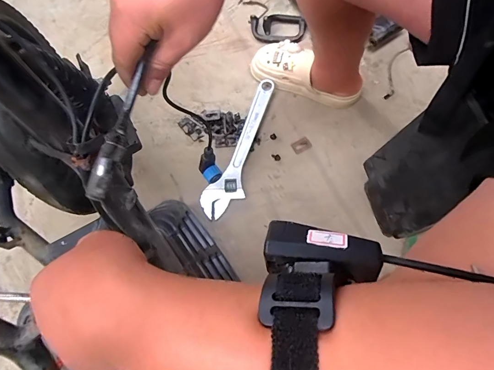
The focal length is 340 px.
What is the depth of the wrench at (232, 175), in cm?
77.7
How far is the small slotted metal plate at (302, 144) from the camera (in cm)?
77.7
